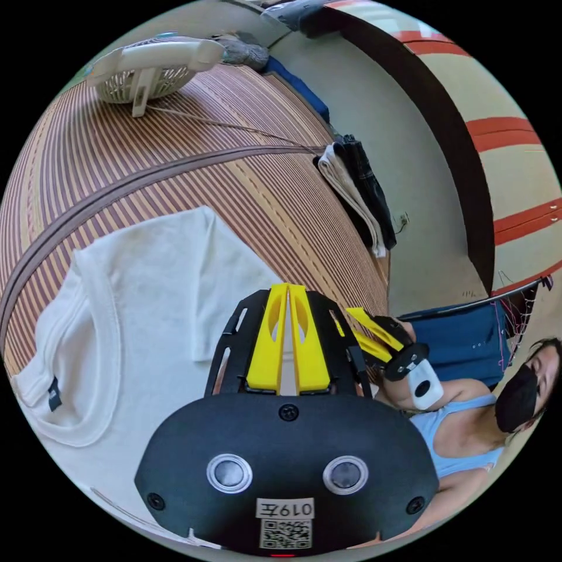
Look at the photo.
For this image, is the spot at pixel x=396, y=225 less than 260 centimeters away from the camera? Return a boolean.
true
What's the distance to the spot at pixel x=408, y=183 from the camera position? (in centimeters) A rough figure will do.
Maybe 122 centimeters.
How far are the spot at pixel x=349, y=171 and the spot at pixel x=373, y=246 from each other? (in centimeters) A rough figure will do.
Straight line: 41 centimeters.
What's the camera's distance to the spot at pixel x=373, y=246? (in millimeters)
About 798 millimeters from the camera.
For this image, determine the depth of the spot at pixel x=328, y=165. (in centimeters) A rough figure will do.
The depth is 59 centimeters.
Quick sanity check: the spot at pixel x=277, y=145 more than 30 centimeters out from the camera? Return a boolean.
true
